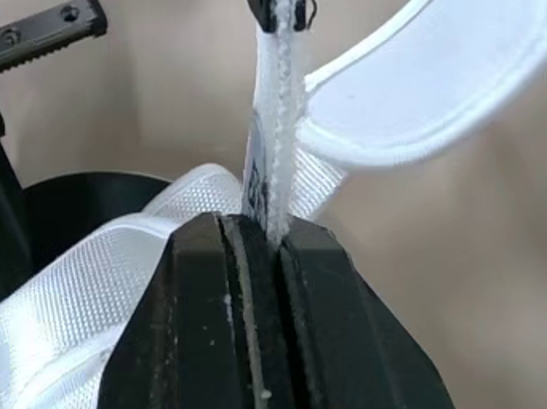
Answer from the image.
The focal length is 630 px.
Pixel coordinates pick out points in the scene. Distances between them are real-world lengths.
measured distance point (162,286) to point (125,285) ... 2.6 inches.
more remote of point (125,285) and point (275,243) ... Point (125,285).
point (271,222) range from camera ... 3.1 inches.
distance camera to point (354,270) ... 2.9 inches.
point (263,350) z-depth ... 2.6 inches.
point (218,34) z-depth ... 9.6 inches.
